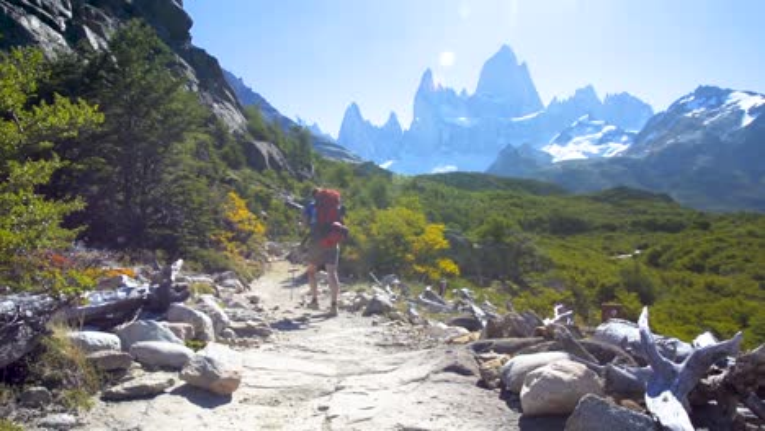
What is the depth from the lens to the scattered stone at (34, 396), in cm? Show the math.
Opposite edges: (20, 397), (51, 396)
Real span parallel to the image plane ≈ 27.2 cm
Span in the image = √((51 − 20)² + (397 − 396)²) = 31 px
Focal length ≈ 550 px
Distance = focal length × real span / span in the image = 550 × 27.2 / 31 = 482.6 cm
